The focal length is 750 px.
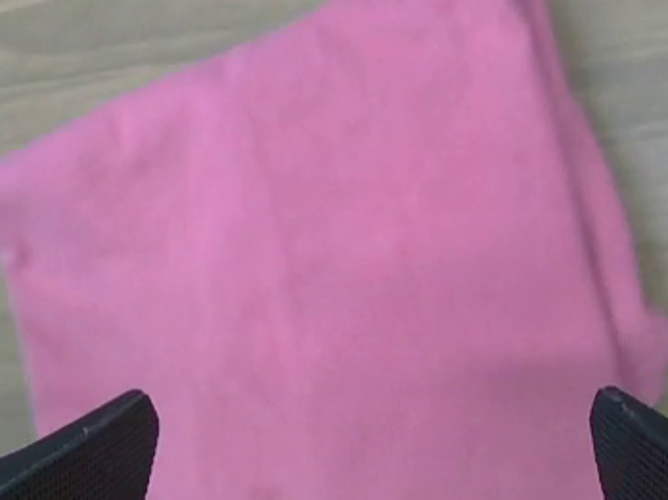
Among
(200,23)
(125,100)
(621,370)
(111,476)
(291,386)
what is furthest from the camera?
(200,23)

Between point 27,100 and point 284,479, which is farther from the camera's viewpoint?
point 27,100

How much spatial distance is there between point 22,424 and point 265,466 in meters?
0.17

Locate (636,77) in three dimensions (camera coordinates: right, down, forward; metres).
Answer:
(0.106, -0.060, 0.258)

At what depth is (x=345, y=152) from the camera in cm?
27.5

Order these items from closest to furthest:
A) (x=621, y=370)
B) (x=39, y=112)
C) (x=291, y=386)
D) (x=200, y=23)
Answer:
1. (x=621, y=370)
2. (x=291, y=386)
3. (x=200, y=23)
4. (x=39, y=112)

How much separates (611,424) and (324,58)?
0.615 ft

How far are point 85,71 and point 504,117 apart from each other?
0.21 m

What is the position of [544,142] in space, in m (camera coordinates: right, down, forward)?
(0.068, -0.035, 0.241)

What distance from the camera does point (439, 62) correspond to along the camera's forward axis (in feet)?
0.85

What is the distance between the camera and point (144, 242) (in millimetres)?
319

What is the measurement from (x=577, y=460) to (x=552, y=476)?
0.40 inches

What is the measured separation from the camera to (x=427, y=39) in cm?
26.1

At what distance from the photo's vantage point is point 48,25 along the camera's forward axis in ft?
1.24

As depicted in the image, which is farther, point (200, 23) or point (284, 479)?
point (200, 23)

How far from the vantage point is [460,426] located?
10.11 inches

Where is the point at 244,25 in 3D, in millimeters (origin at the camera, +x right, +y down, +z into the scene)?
(-37, -94, 329)

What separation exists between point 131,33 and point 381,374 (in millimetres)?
199

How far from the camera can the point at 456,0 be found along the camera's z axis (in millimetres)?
256

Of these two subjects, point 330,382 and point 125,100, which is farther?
point 125,100

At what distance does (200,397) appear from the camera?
12.07 inches

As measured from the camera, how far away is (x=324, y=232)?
0.28 metres

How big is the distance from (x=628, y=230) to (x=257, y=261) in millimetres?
137
